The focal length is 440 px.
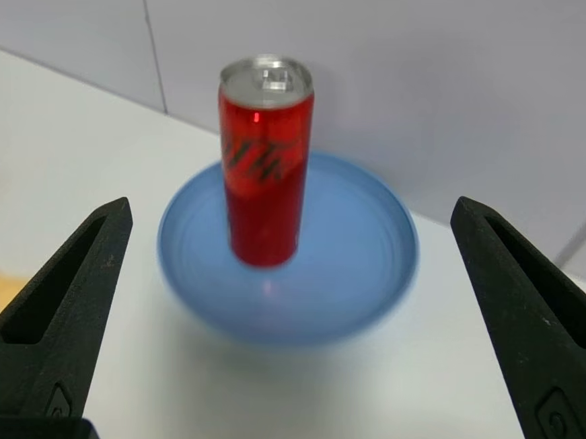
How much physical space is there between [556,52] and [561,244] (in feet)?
0.517

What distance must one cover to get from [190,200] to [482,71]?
24.6cm

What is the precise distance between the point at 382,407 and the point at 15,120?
1.595 ft

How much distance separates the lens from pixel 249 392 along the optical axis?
286 mm

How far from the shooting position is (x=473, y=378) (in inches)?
11.99

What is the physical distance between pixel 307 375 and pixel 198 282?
0.107m

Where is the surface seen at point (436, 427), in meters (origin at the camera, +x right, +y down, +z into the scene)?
(0.090, 0.132, 0.280)

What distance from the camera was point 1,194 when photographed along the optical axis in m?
0.401

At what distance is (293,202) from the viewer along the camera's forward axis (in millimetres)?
295

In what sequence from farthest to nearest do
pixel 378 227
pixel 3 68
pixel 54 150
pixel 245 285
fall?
pixel 3 68 > pixel 54 150 > pixel 378 227 > pixel 245 285

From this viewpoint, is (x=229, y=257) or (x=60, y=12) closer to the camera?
(x=229, y=257)

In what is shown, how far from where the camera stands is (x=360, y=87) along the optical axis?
0.346m

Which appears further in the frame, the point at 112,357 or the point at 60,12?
the point at 60,12

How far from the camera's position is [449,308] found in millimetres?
344

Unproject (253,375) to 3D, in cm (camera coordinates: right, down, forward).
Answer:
(-2.8, 10.7, 29.5)

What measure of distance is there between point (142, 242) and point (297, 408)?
0.630 ft

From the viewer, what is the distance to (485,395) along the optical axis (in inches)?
11.71

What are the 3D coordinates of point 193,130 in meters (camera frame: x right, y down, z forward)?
(-0.112, -0.099, 0.481)

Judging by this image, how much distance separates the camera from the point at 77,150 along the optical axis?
449 mm

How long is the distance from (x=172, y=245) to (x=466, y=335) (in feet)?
0.765

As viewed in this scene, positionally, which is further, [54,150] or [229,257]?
[54,150]

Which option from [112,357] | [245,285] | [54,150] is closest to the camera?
[112,357]

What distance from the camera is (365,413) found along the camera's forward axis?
28.3 centimetres
